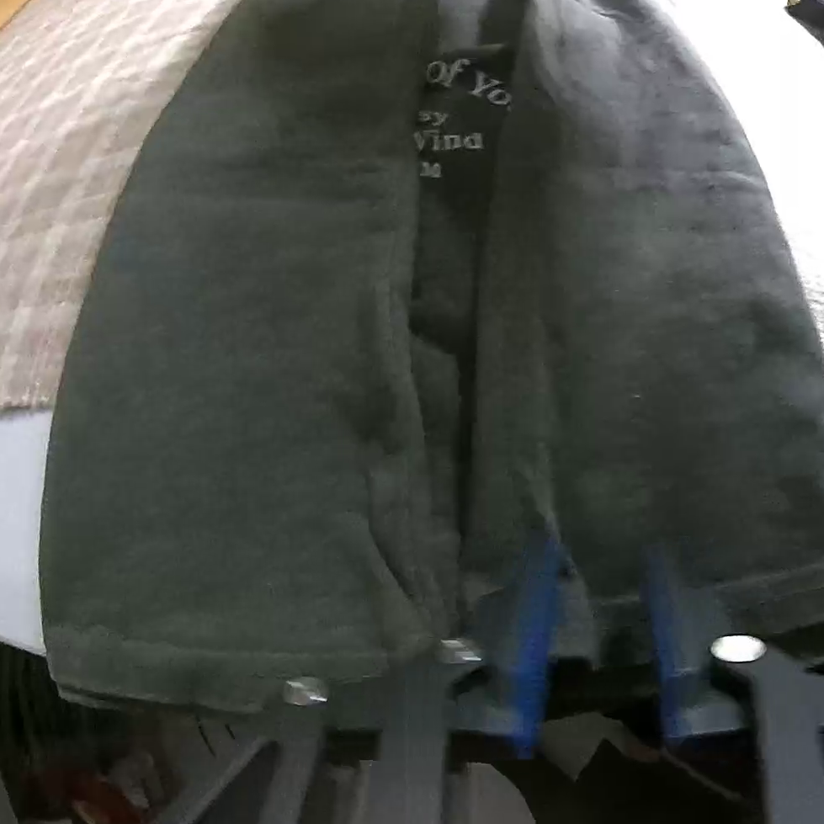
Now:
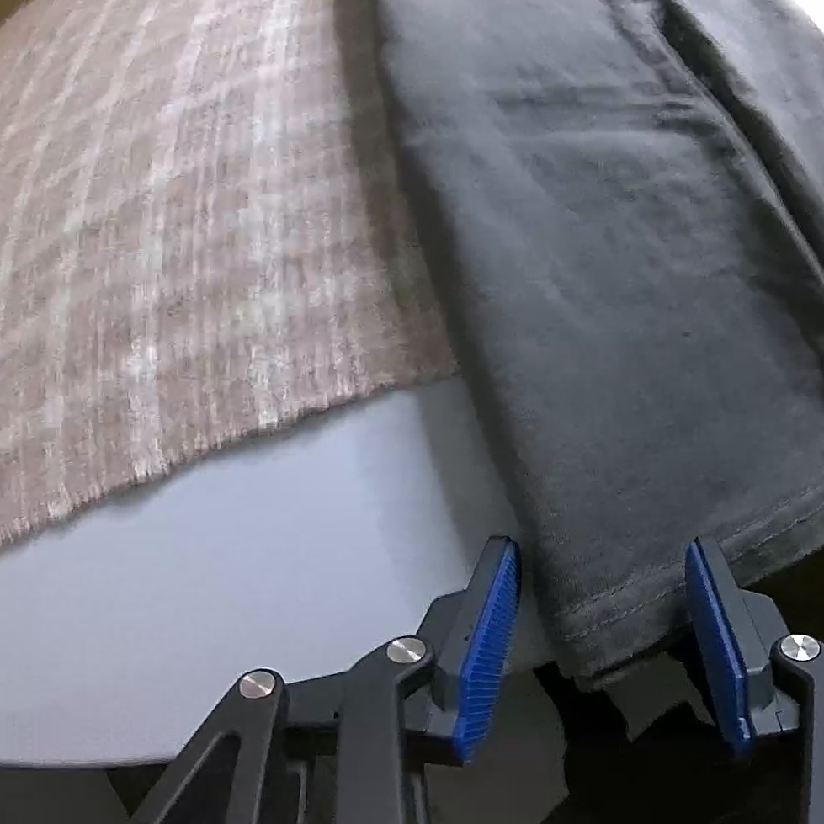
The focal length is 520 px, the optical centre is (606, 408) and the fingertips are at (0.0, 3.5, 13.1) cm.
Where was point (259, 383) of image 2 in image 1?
out of view
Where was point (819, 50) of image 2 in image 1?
[705, 109]
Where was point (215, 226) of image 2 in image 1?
[30, 240]
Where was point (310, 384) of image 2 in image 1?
[17, 385]
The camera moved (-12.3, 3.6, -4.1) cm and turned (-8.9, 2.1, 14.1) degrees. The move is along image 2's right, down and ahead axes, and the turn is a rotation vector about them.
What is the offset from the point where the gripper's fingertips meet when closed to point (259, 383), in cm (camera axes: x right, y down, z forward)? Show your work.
Same point in image 1: out of view, so can't triangulate
Estimated depth ≈ 11.6 cm
Right of the camera ≈ -9.3 cm
Down from the camera ≈ -0.7 cm
From the fingertips = (right, down, depth) - fingertips = (-9.3, -0.7, 11.6) - (0.0, 3.5, 13.1) = (-9.3, -4.2, -1.5) cm
Is that point where the fingertips would close? no
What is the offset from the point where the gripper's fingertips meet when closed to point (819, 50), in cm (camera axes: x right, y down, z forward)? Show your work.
Same point in image 1: (705, 109)
Lens distortion: too large to triangulate
Estimated depth ≈ 21.4 cm
Right of the camera ≈ 11.5 cm
Down from the camera ≈ -19.3 cm
From the fingertips = (right, down, depth) - fingertips = (11.5, -19.3, 21.4) - (0.0, 3.5, 13.1) = (11.5, -22.8, 8.3) cm
Is that point where the fingertips would close? no
